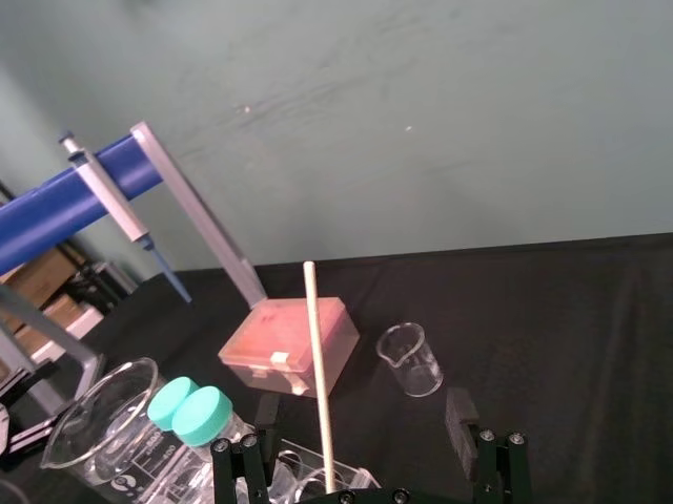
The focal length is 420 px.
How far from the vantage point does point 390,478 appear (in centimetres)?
29.5

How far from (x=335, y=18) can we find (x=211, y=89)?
33.5 cm

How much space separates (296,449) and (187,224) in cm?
111.5

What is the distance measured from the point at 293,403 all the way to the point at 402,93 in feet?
1.676

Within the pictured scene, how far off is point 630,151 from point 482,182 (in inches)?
8.37

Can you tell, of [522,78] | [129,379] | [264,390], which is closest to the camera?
[129,379]

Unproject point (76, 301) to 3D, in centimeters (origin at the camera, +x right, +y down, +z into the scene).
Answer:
(-112.5, 18.4, 174.7)

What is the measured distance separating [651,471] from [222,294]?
0.575 m

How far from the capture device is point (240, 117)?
0.865m

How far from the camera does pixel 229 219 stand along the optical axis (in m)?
1.130

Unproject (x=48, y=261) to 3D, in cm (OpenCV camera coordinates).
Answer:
(-116.2, 1.3, 163.4)

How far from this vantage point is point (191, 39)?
0.790m

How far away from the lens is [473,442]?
0.487ft

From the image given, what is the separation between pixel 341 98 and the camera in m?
0.727

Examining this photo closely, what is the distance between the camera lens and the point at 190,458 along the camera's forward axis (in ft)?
1.012

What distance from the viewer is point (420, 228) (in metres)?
0.843

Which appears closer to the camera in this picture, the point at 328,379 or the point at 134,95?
the point at 328,379

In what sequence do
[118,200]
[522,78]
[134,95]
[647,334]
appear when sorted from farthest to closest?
[134,95] > [522,78] > [118,200] > [647,334]

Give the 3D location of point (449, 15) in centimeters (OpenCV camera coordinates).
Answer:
(15.0, -33.6, 56.5)

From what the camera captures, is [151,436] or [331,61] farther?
[331,61]

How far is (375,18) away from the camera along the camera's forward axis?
612 mm

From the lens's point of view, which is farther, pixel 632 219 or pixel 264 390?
pixel 632 219

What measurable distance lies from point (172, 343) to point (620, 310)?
558 millimetres
